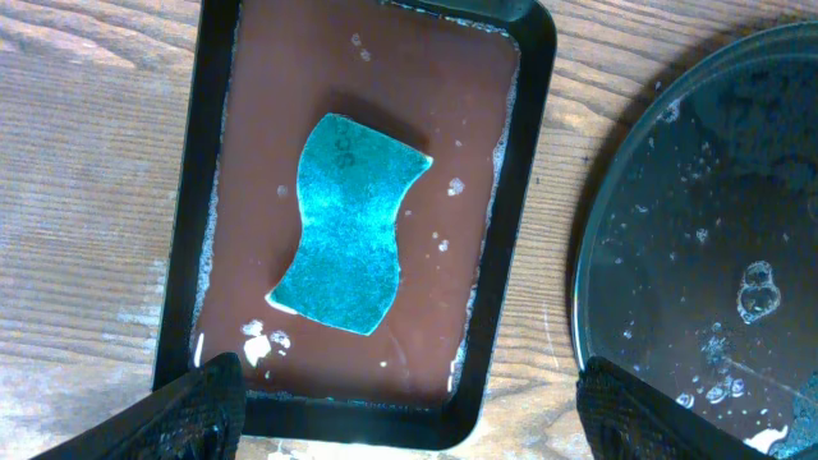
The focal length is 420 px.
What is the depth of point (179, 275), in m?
0.238
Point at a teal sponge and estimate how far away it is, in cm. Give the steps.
Location: (348, 224)
Edge pixels: (321, 323), (374, 131)
Size in the image = sqrt((374 - 321)^2 + (323 - 131)^2) = 199 px
True size: about 11.7 cm
Distance from the camera = focal length * true size / size in the image = 420 * 11.7 / 199 = 24.7 cm
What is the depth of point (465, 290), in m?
0.279
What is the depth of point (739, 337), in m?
0.315
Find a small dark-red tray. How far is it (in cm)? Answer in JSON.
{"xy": [243, 152], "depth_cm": 24.8}
